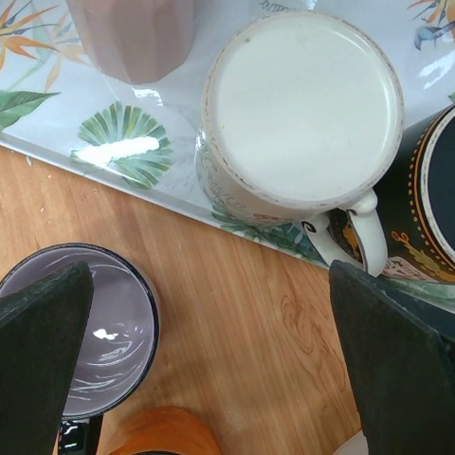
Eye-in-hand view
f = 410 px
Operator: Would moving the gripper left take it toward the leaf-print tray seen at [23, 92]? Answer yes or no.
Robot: Yes
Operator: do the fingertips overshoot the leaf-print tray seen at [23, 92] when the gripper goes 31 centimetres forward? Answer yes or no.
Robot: Yes
